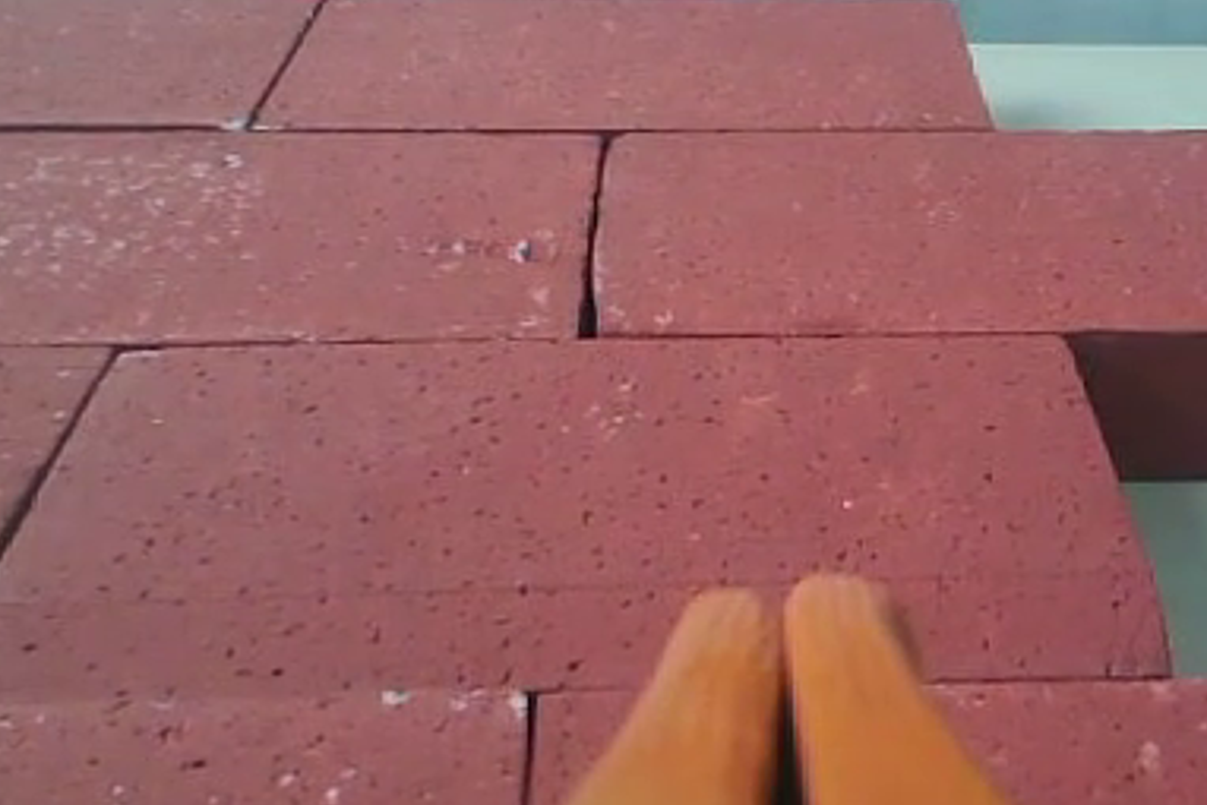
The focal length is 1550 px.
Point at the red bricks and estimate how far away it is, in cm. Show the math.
Location: (551, 500)
Endpoints: (23, 526), (1125, 502)
Apparent size = √((1125 − 23)² + (526 − 502)²) = 1102 px
Physical size ≈ 23.5 cm
Depth = focal length × physical size / apparent size = 1550 × 23.5 / 1102 = 33.1 cm
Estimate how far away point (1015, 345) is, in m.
0.396
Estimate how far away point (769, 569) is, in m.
0.324
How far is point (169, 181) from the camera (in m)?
0.458
